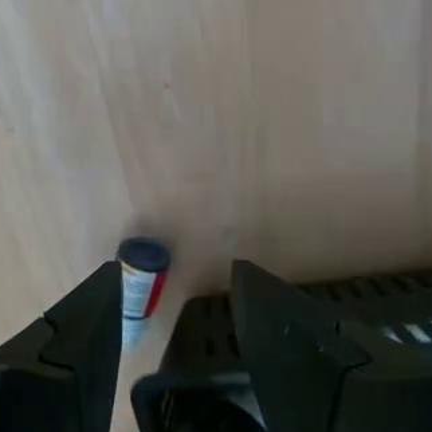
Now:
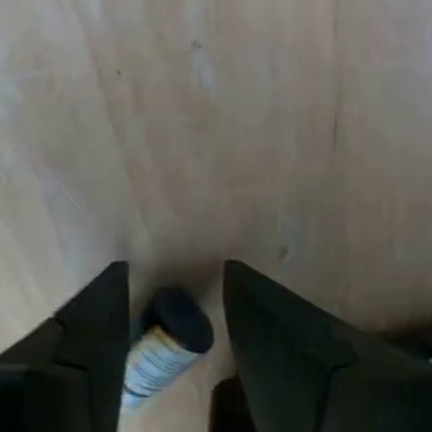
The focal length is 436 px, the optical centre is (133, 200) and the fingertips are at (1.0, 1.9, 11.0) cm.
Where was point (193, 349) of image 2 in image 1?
[152, 270]
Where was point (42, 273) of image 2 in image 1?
[59, 237]
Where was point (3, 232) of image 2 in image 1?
[36, 204]
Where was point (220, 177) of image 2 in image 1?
[185, 174]
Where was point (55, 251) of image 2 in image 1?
[70, 221]
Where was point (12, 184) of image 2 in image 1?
[46, 169]
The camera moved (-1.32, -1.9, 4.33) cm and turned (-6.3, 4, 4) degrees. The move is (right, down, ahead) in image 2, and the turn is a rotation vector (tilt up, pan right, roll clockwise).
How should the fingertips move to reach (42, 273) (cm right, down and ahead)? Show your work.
In image 1: (59, 237)
Lens distortion: small
Corrected for the turn = (59, 237) rotated by (6.3, -4, -4) degrees = (29, 195)
Disparity in y = 195 - 273 = -78 px
Pixels from centre = 195 - 200 = -5 px
Depth = (focal length · move down - pixels from centre · move ahead) / disparity = (436 · (-1.9) - (-5) · 4.33) / (-78) = (-828.4 - (-21.65)) / (-78) = -806.75 / (-78) = 10.3 cm
Right of the camera = (x - centre x) · depth / focal length = (42 - 133) · 10.3 / 436 = -2.1 cm
Down from the camera = (y - centre y) · depth / focal length = (273 - 200) · 10.3 / 436 = 1.7 cm
Offset = (right, down, depth) - fingertips = (-2.1, 1.7, 10.3) - (1.0, 1.9, 11.0) = (-3.1, -0.2, -0.7) cm
If I closed now, would that point be between the fingertips? maybe
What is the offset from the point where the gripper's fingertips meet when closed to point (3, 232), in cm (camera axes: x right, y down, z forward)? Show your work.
In image 1: (36, 204)
Lens distortion: small
Corrected for the turn = (36, 204) rotated by (6.3, -4, -4) degrees = (2, 164)
Disparity in y = 164 - 232 = -68 px
Pixels from centre = 164 - 200 = -36 px
Depth = (focal length · move down - pixels from centre · move ahead) / disparity = (436 · (-1.9) - (-36) · 4.33) / (-68) = (-828.4 - (-155.88)) / (-68) = -672.52 / (-68) = 9.9 cm
Right of the camera = (x - centre x) · depth / focal length = (3 - 133) · 9.9 / 436 = -3.0 cm
Down from the camera = (y - centre y) · depth / focal length = (232 - 200) · 9.9 / 436 = 0.7 cm
Offset = (right, down, depth) - fingertips = (-3.0, 0.7, 9.9) - (1.0, 1.9, 11.0) = (-4.0, -1.2, -1.1) cm
If I closed now, would that point be between the fingertips? maybe
